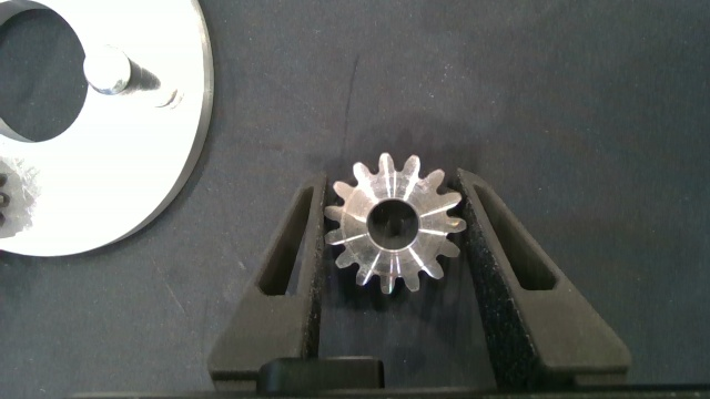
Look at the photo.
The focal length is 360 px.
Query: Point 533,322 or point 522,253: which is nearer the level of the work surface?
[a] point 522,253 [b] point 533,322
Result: a
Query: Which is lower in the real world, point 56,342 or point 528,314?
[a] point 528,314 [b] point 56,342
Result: b
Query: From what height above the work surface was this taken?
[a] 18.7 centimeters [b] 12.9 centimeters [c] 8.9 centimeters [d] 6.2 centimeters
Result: b
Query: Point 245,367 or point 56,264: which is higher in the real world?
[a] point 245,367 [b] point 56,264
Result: a
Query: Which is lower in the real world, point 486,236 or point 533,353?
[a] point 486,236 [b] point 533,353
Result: a
